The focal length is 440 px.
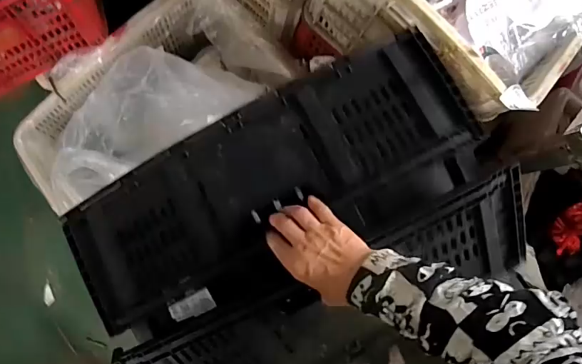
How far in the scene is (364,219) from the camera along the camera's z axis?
0.604 metres

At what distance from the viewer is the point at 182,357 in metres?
0.564

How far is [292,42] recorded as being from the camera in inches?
40.97

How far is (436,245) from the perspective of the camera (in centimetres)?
55.3

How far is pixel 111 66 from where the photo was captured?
3.229 feet

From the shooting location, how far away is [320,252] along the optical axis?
47.8 cm

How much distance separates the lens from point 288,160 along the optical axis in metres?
0.585

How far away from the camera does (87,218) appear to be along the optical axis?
1.960 ft

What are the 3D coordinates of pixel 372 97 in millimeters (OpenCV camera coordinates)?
(111, -119, 597)

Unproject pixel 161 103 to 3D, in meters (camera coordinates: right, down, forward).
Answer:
(-0.306, -0.189, 0.996)

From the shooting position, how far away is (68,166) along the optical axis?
81.7cm
